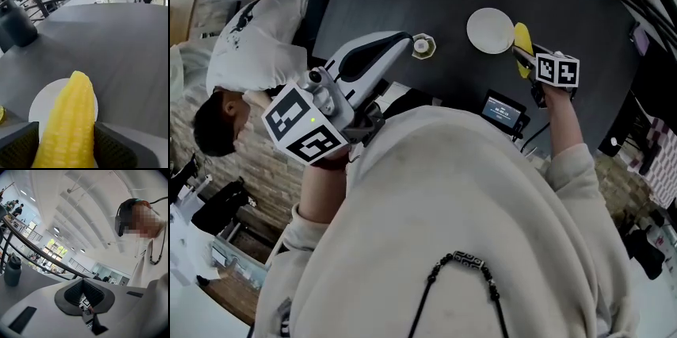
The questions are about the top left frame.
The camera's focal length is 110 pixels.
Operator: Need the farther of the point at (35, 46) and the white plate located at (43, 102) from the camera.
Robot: The point at (35, 46) is farther.
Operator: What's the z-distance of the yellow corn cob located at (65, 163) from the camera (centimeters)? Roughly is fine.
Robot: 7 cm from the camera.
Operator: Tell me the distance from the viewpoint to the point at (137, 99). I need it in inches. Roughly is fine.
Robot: Around 7 in.
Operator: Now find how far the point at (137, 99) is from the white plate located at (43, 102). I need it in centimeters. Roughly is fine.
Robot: Somewhere around 19 cm.
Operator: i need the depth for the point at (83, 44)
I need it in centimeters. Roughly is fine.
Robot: Approximately 31 cm.
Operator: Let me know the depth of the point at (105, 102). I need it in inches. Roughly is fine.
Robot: It's about 8 in away.
